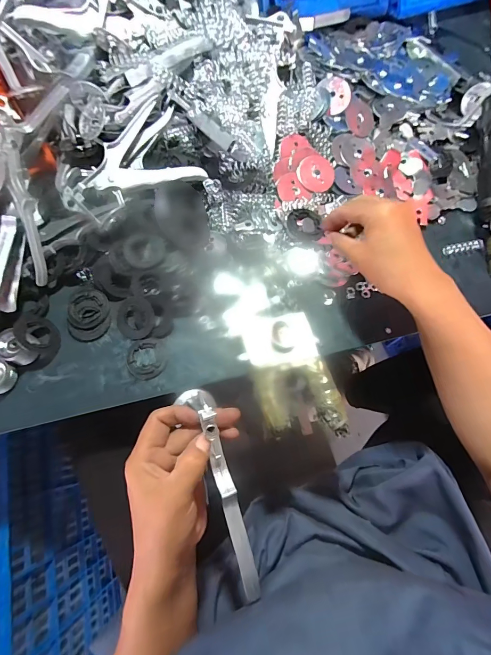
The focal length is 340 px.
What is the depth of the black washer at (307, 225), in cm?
41.2
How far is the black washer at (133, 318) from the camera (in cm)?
38.8
